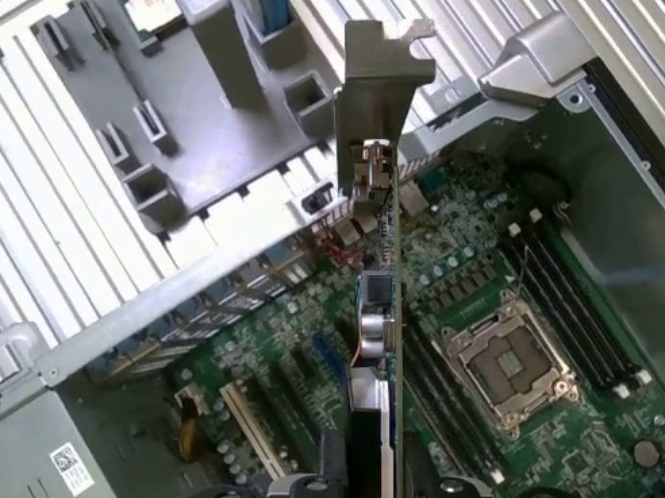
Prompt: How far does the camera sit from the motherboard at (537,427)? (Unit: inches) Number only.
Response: 15.9

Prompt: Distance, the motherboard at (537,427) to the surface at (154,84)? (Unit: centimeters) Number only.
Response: 42.6

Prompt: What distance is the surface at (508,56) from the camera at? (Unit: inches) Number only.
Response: 12.1

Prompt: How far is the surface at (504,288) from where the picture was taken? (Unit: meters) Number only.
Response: 0.419

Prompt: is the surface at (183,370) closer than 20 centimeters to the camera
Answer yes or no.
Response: no

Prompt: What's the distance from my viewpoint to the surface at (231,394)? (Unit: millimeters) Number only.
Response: 402

